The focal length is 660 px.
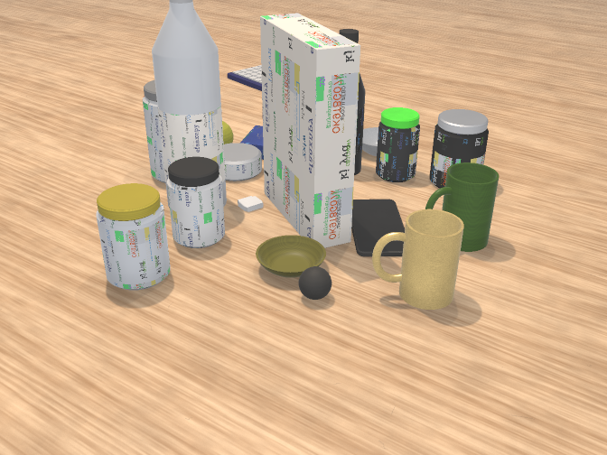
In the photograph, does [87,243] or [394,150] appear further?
[394,150]

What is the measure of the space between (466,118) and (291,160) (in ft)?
0.993

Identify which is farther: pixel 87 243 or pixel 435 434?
pixel 87 243

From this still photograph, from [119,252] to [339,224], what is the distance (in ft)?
0.941

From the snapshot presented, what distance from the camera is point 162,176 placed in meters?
1.058

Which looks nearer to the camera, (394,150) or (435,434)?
(435,434)

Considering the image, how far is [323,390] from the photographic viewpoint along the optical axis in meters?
0.664

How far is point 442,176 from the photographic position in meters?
1.043

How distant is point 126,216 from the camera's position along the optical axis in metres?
0.758

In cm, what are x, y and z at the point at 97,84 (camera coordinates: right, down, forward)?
(-46.4, -32.2, 150.5)

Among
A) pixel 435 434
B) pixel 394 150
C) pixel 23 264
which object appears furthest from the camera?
pixel 394 150

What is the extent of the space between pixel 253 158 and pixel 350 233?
252 millimetres

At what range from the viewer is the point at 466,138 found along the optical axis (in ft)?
3.278

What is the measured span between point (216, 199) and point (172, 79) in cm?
16.8

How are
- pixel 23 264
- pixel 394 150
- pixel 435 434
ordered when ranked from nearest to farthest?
pixel 435 434 → pixel 23 264 → pixel 394 150

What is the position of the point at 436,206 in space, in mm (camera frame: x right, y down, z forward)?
(204, -33, 1009)

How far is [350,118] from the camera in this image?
2.692 ft

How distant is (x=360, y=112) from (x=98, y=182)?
17.05 inches

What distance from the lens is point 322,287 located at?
2.543ft

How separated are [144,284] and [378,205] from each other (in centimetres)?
37.0

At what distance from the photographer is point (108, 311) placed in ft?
2.546

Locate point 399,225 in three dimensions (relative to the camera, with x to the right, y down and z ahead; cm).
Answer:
(13.7, -0.3, 94.0)

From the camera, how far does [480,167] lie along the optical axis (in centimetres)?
89.8
